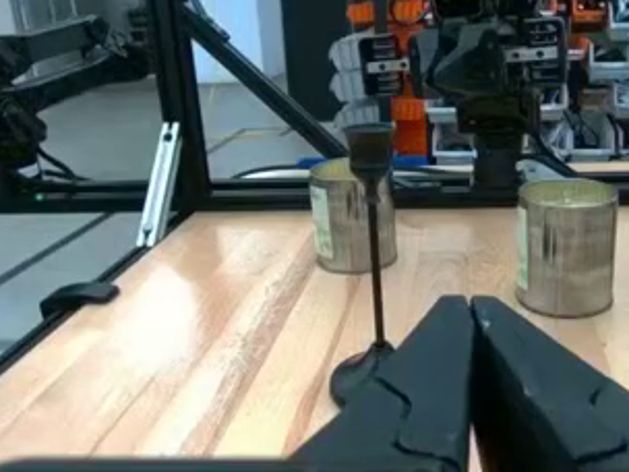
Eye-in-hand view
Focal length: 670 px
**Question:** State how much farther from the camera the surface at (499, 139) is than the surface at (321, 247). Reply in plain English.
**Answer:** It's 9.6 centimetres deeper.

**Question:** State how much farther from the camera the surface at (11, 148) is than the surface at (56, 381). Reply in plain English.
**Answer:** It's 37.0 centimetres deeper.

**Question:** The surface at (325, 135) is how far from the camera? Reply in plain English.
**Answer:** 77.4 centimetres or so.

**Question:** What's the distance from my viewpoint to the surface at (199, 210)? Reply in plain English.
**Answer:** That's 83.3 centimetres.

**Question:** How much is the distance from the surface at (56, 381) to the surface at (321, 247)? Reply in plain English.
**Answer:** Roughly 24.7 centimetres in a straight line.

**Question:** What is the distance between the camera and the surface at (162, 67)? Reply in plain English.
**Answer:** 76.7 centimetres from the camera.

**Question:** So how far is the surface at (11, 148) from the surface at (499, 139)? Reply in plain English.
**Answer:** They're about 58.9 centimetres apart.

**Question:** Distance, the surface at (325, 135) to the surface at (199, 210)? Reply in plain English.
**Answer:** I get 18.2 centimetres.

